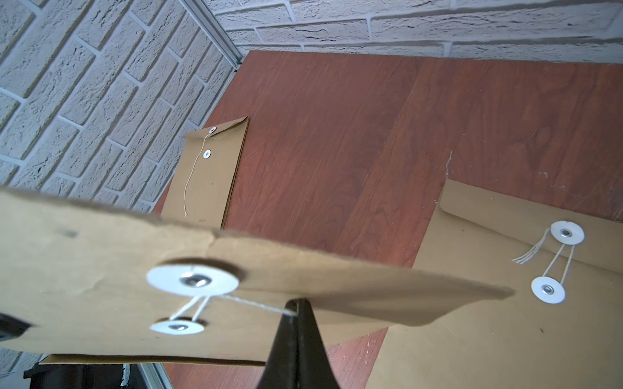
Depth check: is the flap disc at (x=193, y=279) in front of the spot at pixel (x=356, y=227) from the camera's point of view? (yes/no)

Yes.

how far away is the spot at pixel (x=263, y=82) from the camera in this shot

57.3 cm.

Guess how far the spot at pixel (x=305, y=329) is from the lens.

7.6 cm.

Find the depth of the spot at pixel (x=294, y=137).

45.6 cm.

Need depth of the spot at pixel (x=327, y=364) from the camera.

6.4 cm.

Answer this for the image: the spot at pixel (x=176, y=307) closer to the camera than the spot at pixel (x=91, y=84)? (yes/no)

Yes.

